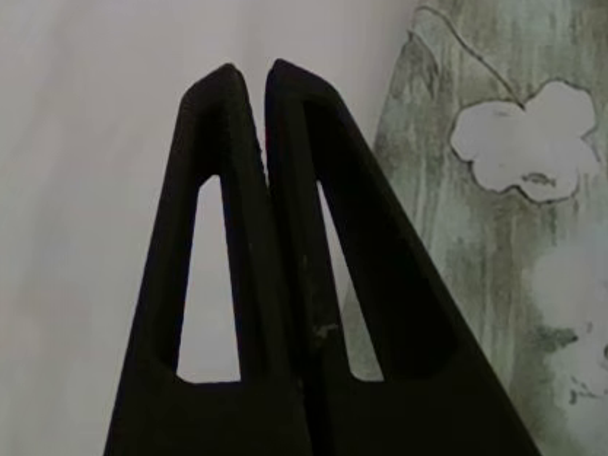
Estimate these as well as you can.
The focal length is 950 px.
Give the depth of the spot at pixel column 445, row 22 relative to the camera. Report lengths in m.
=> Estimated at 0.307 metres.
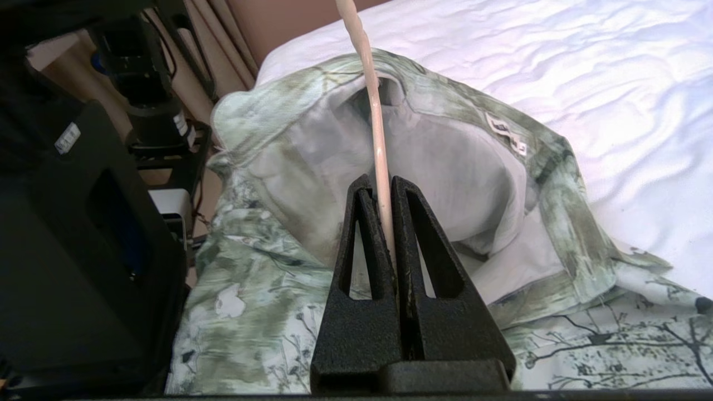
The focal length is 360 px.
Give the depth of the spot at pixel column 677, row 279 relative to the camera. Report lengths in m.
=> Estimated at 0.253 metres.
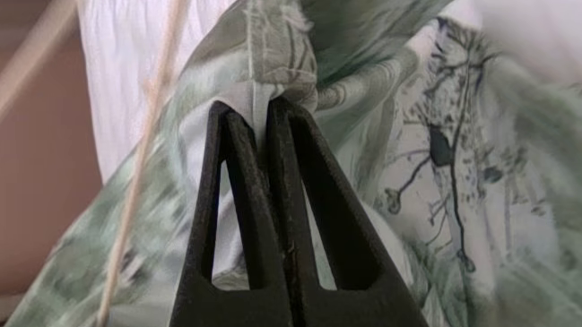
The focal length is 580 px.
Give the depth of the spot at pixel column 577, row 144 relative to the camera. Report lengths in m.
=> Estimated at 0.213 metres.
